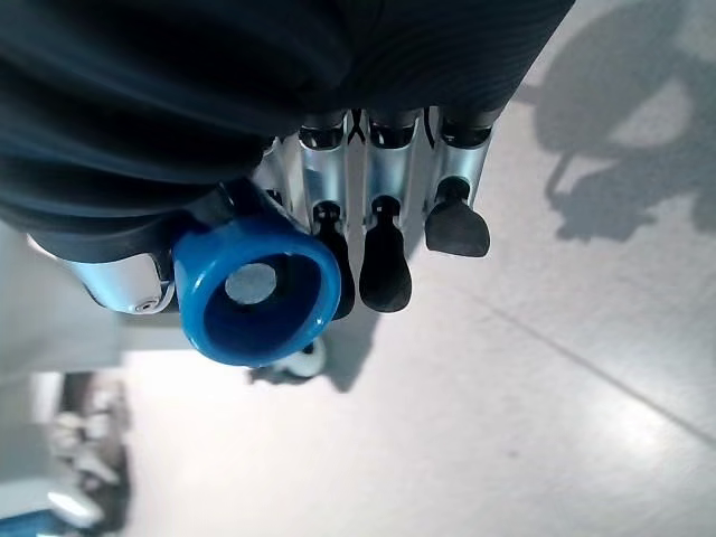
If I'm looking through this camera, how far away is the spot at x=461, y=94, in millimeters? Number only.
89
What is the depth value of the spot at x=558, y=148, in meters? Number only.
0.441
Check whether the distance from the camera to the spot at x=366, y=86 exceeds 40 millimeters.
Yes
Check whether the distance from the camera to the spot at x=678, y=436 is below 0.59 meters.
Yes
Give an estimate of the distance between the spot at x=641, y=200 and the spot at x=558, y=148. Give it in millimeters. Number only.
112
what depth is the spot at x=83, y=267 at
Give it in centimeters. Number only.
8.7
